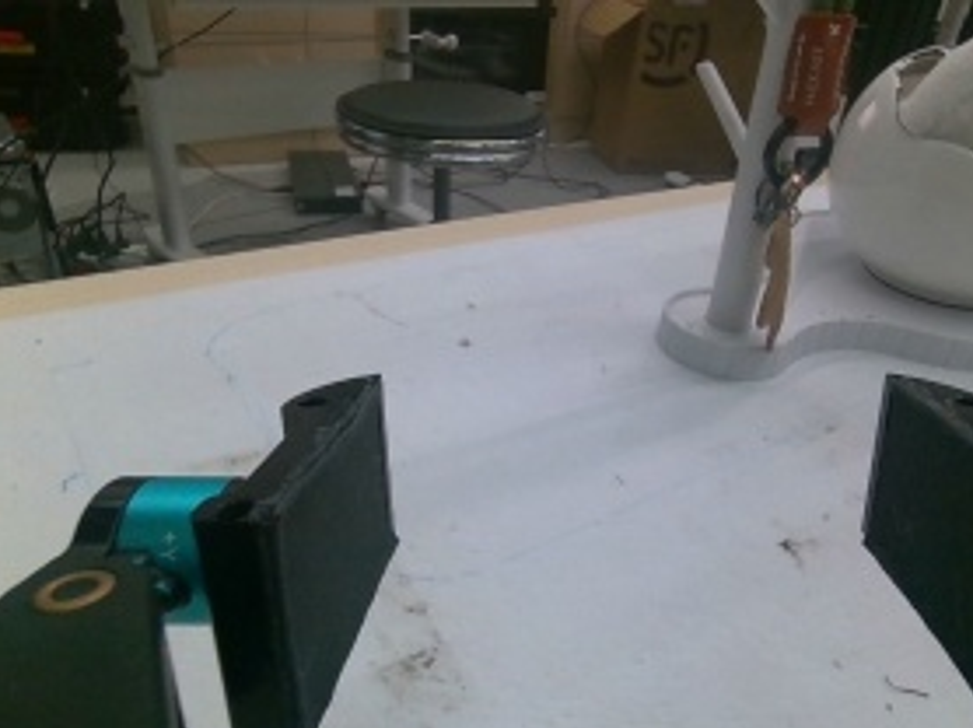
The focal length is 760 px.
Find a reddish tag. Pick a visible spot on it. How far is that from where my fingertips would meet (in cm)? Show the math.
Where the fingertips would meet: at (628, 470), depth ≈ 11.4 cm
Reddish tag: at (817, 113), depth ≈ 26.7 cm
Ahead = object depth - fingertip depth = 26.7 - 11.4 = 15.3 cm
Right of the fingertips ≈ 8.0 cm
Down from the fingertips ≈ -11.6 cm
Straight-line distance = sqrt(ahead^2 + right^2 + down^2) = sqrt(15.3^2 + 8.0^2 + (-11.6)^2) = 20.8 cm
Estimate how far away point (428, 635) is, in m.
0.195
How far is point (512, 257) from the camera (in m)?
0.398
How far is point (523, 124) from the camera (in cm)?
111.2
